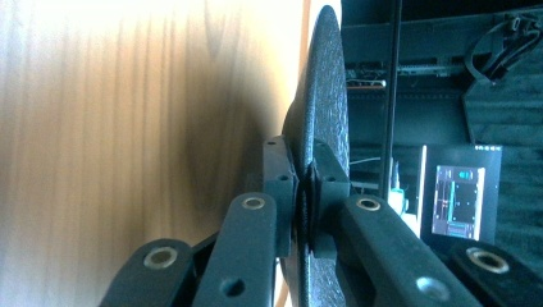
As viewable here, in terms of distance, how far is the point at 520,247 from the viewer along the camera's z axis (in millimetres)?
1659

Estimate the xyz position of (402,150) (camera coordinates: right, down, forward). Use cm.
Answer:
(81.2, -1.9, 171.0)

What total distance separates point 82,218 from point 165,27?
102mm

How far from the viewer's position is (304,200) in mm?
88

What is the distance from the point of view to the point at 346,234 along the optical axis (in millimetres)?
72

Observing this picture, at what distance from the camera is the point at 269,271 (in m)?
0.05

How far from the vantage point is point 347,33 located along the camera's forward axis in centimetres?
136.4

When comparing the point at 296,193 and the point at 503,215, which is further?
the point at 503,215

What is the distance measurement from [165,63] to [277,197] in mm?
108

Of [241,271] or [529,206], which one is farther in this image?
[529,206]

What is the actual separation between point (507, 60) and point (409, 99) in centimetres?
58.3

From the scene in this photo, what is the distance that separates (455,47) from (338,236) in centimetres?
160.8

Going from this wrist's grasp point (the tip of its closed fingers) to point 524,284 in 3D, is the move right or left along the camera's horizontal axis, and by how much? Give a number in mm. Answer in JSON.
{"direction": "right", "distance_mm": 37}

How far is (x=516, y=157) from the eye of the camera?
1.71 metres

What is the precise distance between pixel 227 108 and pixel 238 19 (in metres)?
0.07

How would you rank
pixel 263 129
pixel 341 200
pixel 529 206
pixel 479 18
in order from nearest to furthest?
pixel 341 200, pixel 263 129, pixel 479 18, pixel 529 206

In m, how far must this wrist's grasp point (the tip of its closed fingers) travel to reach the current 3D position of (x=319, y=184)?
0.03

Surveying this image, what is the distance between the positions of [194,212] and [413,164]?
1.79 metres

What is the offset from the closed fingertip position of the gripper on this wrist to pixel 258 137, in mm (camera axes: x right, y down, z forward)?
(-20, -20, 132)

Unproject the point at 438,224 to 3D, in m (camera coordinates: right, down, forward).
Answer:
(0.887, 0.377, 1.463)

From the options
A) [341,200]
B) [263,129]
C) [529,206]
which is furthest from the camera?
[529,206]

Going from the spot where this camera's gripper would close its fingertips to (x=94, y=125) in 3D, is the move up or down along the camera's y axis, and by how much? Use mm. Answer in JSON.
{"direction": "up", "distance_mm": 18}

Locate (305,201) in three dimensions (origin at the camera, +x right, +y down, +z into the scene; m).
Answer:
(0.011, 0.015, 0.088)

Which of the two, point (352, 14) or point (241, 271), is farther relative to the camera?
point (352, 14)

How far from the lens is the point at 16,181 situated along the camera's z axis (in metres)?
0.09

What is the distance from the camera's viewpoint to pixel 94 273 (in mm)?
120

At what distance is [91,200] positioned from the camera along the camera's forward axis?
0.12 metres
